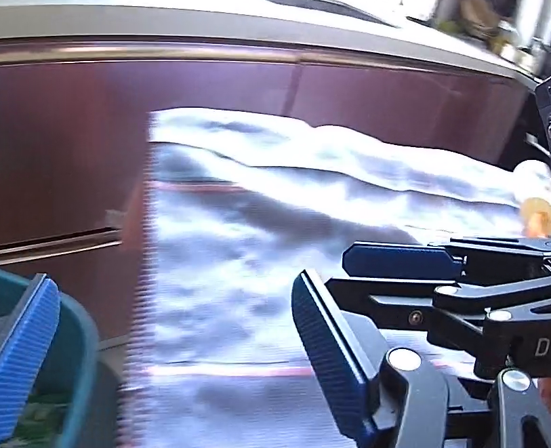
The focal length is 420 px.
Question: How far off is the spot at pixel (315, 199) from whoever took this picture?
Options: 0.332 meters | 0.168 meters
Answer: 0.332 meters

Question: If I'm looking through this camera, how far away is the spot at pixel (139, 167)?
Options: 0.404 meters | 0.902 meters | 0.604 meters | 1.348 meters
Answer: 0.604 meters

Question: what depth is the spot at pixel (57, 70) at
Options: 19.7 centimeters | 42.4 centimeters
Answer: 42.4 centimeters

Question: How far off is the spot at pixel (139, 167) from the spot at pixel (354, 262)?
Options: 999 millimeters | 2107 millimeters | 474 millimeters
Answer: 474 millimeters

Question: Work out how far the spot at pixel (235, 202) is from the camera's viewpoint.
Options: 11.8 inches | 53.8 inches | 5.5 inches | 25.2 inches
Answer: 11.8 inches

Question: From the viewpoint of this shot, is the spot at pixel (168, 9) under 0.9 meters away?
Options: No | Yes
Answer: Yes

